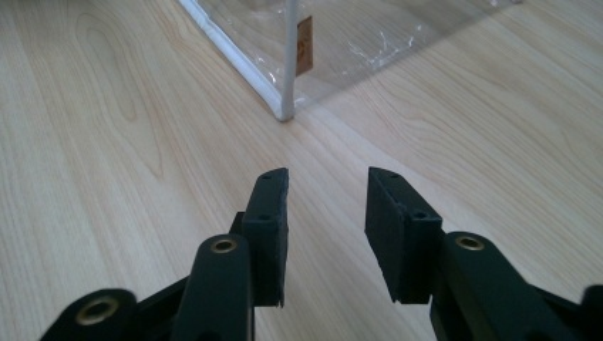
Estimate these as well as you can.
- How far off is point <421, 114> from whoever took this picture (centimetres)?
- That's 20.4 centimetres.
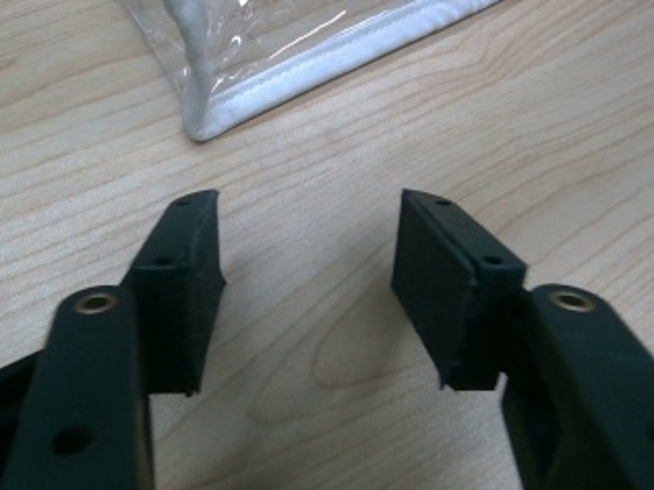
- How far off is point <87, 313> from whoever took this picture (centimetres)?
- That's 6.4 centimetres.
